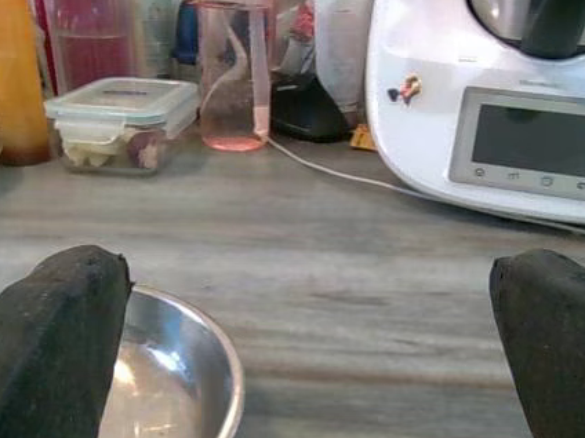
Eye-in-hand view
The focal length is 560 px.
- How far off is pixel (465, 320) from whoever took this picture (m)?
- 0.317 meters.
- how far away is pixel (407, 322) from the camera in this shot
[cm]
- 31.2 centimeters.
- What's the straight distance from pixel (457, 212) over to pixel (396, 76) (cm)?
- 12.3 centimeters.
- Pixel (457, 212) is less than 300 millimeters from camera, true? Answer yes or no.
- No.
